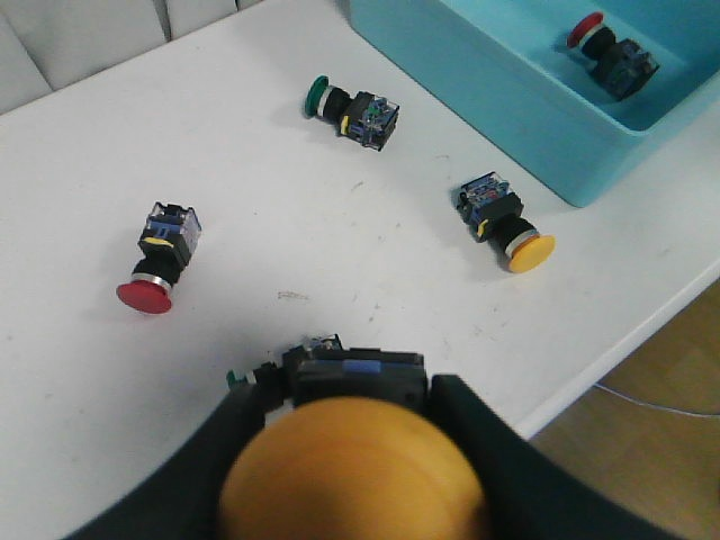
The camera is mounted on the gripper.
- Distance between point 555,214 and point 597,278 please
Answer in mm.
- 62 millimeters
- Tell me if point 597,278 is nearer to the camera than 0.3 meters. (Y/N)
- N
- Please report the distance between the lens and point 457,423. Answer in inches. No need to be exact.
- 3 inches
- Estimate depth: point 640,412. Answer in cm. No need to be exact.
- 118 centimeters
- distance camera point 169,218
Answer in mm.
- 394 millimeters
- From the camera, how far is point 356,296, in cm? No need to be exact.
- 41 centimeters
